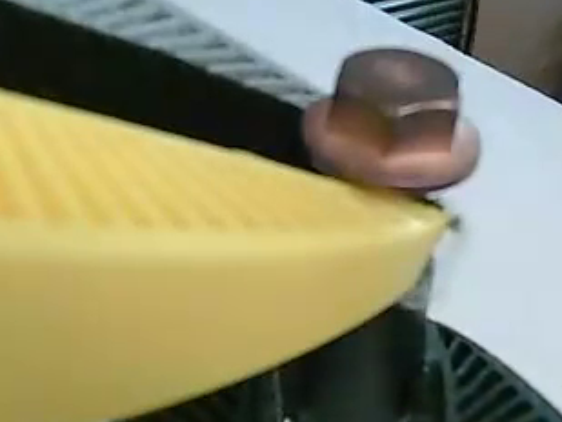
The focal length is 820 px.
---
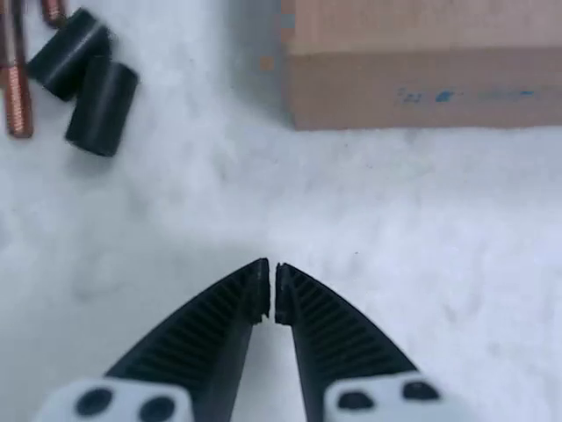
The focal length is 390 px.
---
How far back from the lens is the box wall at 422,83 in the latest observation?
roughly 13 centimetres
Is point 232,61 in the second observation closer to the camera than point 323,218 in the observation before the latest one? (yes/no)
no
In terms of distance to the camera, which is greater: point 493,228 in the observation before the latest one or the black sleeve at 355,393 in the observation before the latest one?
point 493,228 in the observation before the latest one
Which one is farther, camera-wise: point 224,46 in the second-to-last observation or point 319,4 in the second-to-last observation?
point 319,4 in the second-to-last observation
